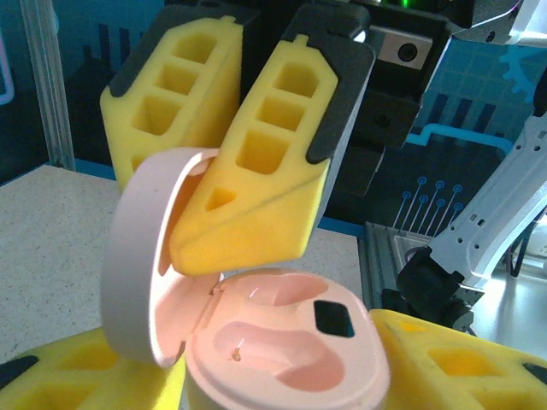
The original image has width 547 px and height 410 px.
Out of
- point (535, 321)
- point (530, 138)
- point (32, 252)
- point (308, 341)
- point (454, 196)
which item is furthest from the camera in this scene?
point (454, 196)

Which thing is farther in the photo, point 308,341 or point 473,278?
point 473,278

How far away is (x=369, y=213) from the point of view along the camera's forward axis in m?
0.73

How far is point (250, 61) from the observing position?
0.346 feet

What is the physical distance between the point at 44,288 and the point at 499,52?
0.80m

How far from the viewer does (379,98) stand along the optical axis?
0.379ft

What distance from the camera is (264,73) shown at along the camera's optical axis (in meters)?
0.08

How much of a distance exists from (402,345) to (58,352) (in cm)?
7.2

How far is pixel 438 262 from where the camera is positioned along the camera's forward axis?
390 millimetres

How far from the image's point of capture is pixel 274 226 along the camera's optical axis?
0.234 ft

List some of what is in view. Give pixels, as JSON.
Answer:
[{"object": "dark window", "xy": [333, 318]}]

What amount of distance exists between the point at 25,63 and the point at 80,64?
9.7 cm

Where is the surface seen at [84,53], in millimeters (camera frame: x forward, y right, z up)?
(670, -385, 308)

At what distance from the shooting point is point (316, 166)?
0.07m

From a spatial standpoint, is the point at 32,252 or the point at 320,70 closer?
the point at 320,70

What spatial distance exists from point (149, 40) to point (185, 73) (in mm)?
15

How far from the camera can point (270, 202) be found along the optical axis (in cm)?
6.9

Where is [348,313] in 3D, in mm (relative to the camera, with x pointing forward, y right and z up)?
(76, 17, -25)
